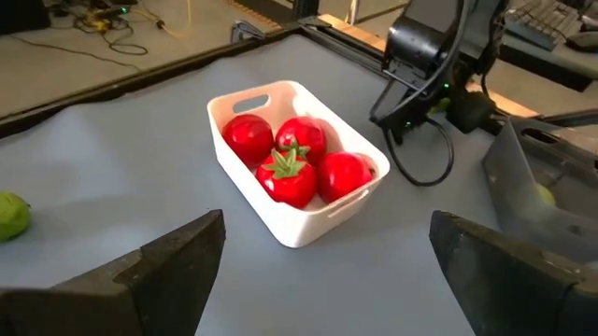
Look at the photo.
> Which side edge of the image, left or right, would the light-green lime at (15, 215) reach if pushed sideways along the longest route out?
right
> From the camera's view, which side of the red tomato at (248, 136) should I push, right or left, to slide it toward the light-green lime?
right
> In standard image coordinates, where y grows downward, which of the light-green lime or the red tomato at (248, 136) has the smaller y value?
the red tomato
